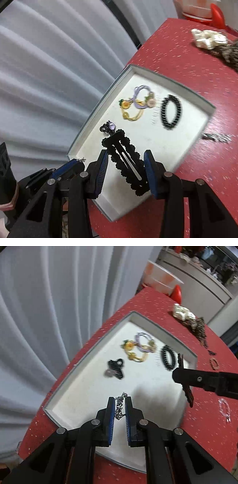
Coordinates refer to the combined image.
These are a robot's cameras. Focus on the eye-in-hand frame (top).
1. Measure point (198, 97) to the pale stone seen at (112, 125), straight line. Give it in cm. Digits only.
18.6
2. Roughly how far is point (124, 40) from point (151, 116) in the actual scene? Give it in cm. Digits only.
39.5
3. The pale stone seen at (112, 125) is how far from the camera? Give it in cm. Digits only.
24.5
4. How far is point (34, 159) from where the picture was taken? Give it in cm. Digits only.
40.0
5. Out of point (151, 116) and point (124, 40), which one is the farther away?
point (124, 40)
